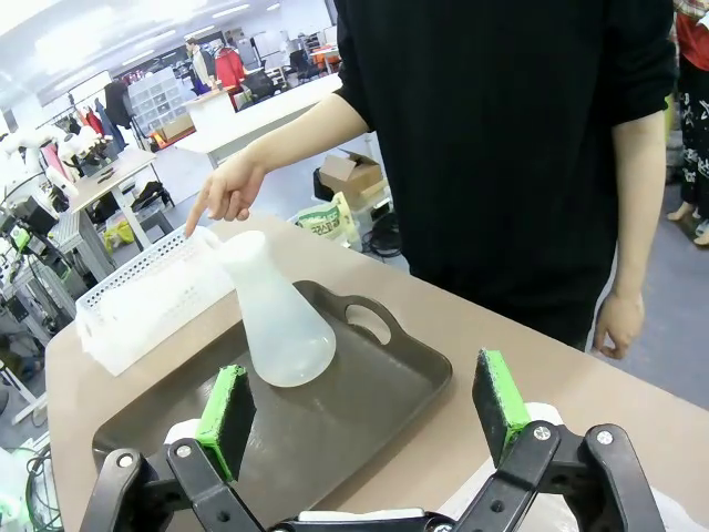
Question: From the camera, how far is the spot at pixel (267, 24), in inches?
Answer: Depth: 201.0 inches.

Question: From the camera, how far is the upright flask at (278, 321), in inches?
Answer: Depth: 15.8 inches.

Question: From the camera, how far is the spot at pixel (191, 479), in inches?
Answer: Depth: 3.1 inches.

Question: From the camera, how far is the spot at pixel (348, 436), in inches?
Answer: Depth: 14.9 inches.

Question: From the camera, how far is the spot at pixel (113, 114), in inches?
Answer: Depth: 126.3 inches.

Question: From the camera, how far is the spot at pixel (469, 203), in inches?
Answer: Depth: 17.5 inches.

